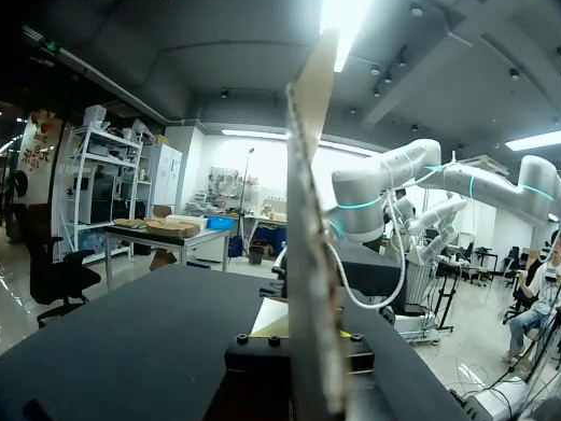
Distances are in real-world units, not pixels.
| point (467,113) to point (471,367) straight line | 4.02 m |
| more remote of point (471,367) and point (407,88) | Point (407,88) |
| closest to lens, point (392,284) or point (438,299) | Point (392,284) |
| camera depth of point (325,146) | 4.93 m |
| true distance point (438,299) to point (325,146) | 4.05 m |
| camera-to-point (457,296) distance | 2.64 m |
